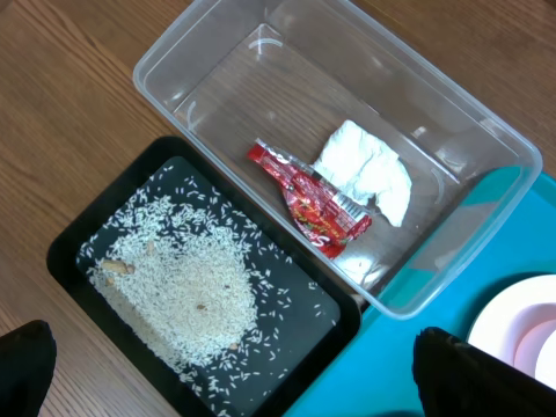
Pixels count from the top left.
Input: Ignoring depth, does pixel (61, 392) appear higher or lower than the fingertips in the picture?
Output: In the picture, pixel (61, 392) appears lower than the fingertips.
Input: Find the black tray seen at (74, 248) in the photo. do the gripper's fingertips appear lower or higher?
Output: In the photo, the gripper's fingertips appear lower than the black tray seen at (74, 248).
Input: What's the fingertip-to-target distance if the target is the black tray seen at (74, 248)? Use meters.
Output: roughly 0.358 m
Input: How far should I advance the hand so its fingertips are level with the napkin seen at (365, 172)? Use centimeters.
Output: 27.7 cm more.
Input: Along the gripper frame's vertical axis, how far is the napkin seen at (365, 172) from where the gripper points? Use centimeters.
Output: Go 5.6 cm down.
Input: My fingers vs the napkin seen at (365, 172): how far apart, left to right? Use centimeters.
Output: Approximately 12.6 cm to the right.
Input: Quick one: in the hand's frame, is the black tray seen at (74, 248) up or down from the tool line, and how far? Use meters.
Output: Move the gripper 0.144 m down.
